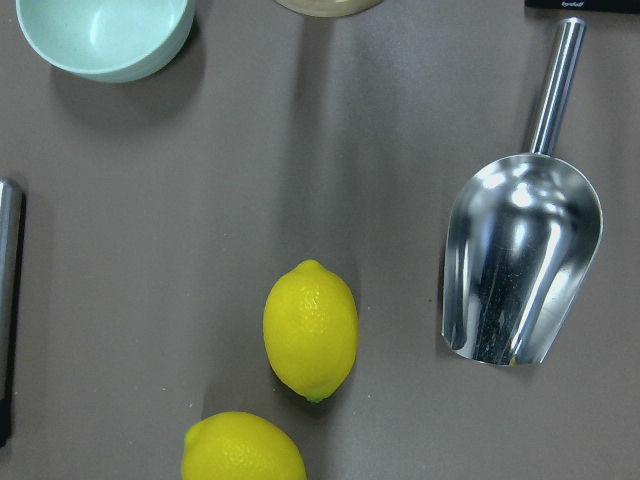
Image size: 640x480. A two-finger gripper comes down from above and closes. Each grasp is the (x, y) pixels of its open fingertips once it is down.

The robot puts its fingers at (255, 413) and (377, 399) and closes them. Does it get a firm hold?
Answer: No

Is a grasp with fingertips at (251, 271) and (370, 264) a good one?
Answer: No

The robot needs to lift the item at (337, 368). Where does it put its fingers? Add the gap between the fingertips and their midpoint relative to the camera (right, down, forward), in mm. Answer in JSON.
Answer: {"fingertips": [[251, 331], [373, 326]], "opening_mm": 84, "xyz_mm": [-6, 62, 316]}

